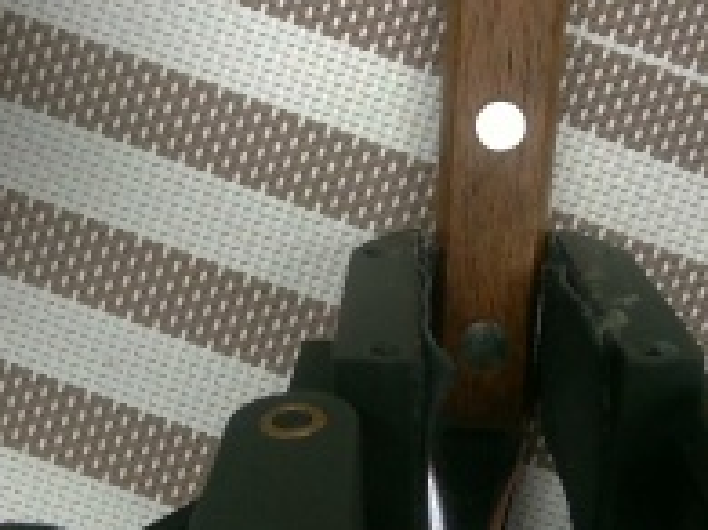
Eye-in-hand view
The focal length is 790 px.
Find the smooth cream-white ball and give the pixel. Not found.
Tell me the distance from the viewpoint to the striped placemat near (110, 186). 11.3 centimetres.
